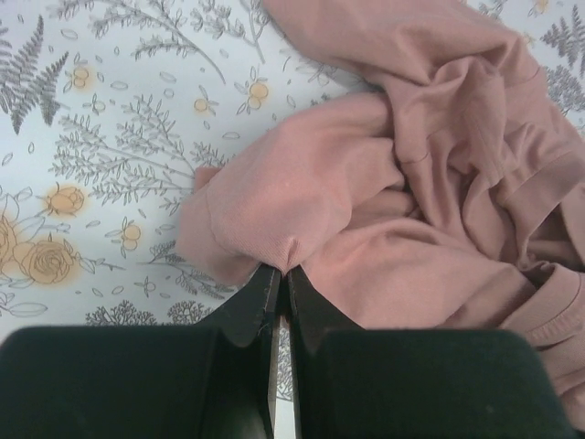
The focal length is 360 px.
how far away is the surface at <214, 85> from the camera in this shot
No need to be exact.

25 cm

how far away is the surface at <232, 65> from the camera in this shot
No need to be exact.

25 cm

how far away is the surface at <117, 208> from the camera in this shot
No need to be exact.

23 cm

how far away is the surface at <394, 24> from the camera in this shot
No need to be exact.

23 cm

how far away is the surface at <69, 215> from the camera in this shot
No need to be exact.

22 cm

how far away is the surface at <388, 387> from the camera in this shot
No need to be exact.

3 cm

